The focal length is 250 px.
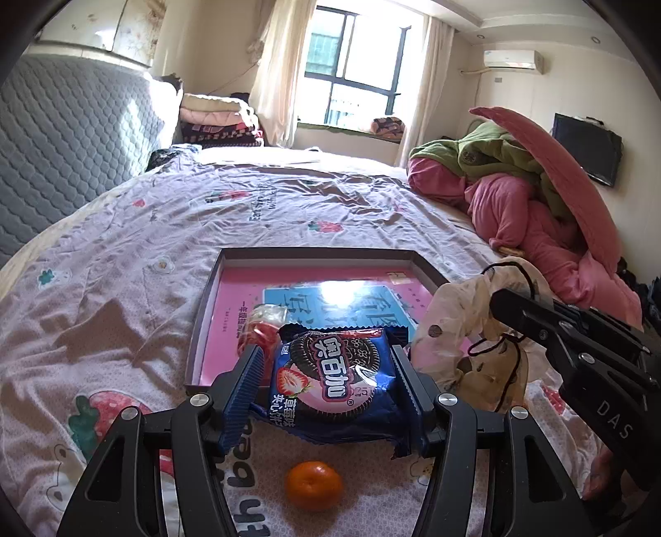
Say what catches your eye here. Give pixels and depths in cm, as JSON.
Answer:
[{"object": "blue cookie packet", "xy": [333, 380], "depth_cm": 9.0}, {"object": "orange mandarin", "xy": [314, 485], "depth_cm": 12.1}, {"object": "shallow pink box", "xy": [306, 258], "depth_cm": 36.1}, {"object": "red wrapped candy bag", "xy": [260, 326], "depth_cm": 18.4}]

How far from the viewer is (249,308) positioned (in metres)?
0.28

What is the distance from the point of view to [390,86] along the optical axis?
2.75 metres

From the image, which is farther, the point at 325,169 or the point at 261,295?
the point at 325,169

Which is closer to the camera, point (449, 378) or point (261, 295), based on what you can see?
point (449, 378)

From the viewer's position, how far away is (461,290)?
0.421 ft

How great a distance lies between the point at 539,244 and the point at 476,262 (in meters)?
0.25

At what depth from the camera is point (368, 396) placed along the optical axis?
84mm

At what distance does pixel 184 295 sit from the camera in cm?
27.0

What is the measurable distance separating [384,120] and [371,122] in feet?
0.56

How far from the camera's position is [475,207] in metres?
0.68

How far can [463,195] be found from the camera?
0.82 m

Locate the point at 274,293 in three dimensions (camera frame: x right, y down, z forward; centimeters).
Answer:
(-6.3, 1.2, 30.5)

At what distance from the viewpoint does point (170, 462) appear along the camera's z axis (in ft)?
0.38

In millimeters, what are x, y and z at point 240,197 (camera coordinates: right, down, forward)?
(-207, -205, 562)

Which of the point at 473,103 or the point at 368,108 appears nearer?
the point at 473,103

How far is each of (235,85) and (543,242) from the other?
274.8 centimetres

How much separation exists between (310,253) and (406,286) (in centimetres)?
14.3
